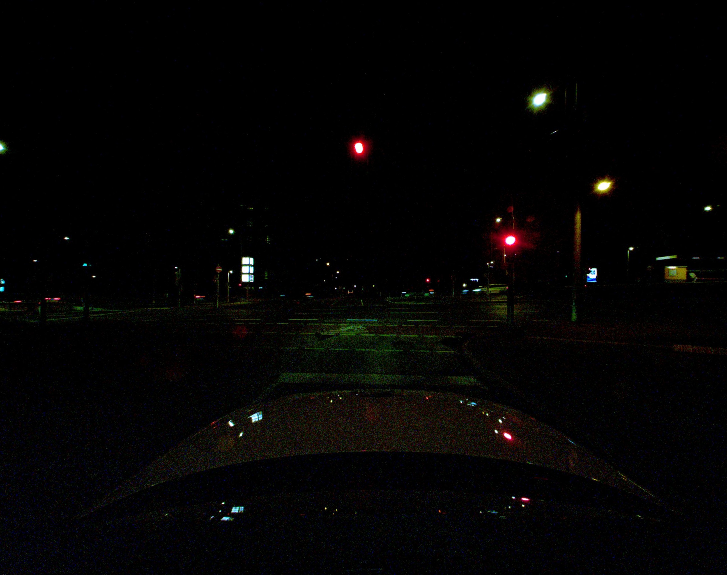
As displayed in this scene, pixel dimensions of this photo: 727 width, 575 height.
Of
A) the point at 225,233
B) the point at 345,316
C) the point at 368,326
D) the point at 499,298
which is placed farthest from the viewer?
the point at 225,233

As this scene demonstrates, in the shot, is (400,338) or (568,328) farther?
(568,328)

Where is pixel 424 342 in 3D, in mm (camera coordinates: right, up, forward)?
(1611, -1624, 7880)

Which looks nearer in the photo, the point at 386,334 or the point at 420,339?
the point at 420,339

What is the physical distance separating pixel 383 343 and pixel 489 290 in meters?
31.8

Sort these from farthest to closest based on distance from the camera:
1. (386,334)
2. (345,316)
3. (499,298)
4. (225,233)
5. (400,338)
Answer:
1. (225,233)
2. (499,298)
3. (345,316)
4. (386,334)
5. (400,338)

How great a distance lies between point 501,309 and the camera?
1755 cm

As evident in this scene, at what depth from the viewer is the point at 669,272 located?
31838 millimetres

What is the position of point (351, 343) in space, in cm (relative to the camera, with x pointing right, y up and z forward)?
(-49, -165, 795)

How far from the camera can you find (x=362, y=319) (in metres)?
13.7

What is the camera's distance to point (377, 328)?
1041 cm

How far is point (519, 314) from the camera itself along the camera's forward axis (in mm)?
15068

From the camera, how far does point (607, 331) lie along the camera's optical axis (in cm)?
829

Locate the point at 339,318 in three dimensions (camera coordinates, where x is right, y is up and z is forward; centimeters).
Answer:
(-149, -165, 1393)

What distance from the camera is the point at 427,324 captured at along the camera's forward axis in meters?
11.6

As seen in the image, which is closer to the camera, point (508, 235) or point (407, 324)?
point (508, 235)

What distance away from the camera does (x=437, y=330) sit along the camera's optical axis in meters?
10.2

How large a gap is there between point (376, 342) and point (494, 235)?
48097 millimetres

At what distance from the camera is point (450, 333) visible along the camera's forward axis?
30.7 feet

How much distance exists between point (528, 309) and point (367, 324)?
1176 centimetres

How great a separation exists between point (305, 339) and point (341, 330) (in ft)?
6.93

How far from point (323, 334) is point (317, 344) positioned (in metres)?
1.65

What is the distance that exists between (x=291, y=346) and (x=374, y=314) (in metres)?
8.89
